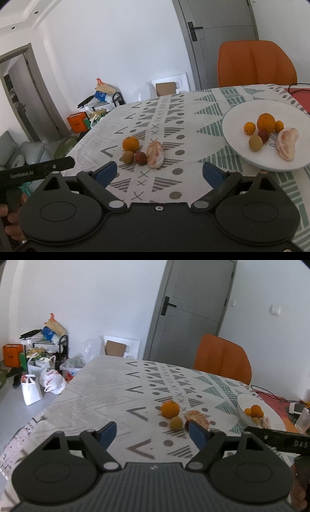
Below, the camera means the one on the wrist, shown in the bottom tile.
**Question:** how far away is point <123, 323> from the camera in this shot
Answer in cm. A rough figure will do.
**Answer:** ~152 cm

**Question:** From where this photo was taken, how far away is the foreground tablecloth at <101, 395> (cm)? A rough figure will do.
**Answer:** ~31 cm

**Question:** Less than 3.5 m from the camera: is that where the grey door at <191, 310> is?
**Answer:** Yes

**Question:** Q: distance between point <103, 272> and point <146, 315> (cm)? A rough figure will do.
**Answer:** ~76 cm

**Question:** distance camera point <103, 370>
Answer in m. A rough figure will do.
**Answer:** ~0.42 m

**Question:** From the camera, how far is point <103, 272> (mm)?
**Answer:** ~1156 mm

